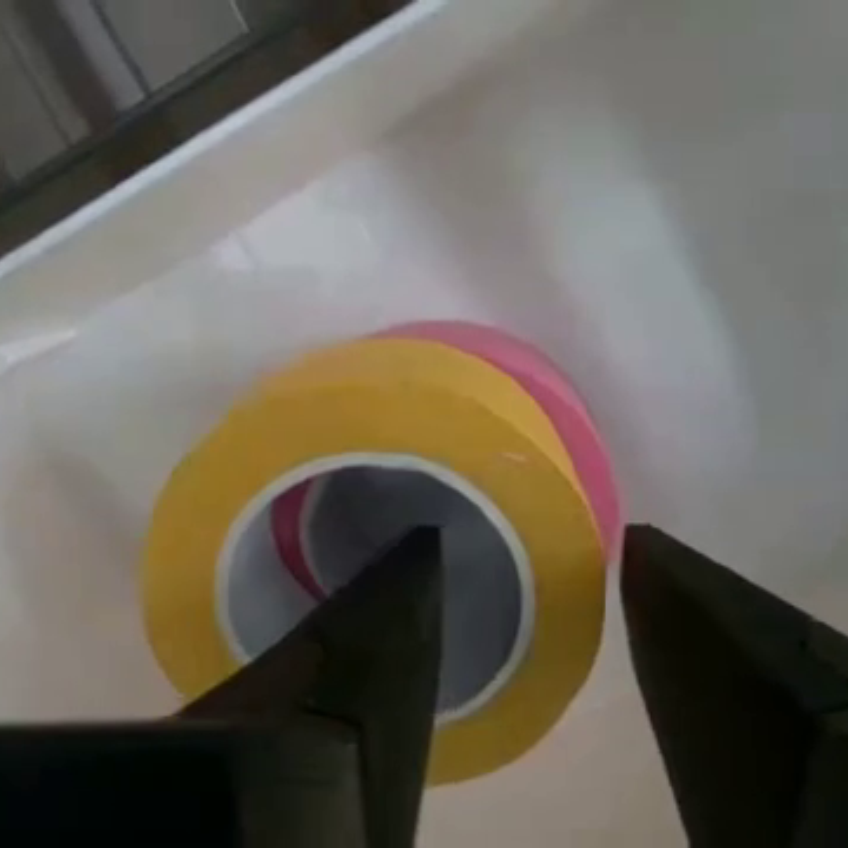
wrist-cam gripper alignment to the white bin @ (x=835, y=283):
right: 55 millimetres; up: 32 millimetres
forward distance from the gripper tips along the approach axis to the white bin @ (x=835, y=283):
41 millimetres
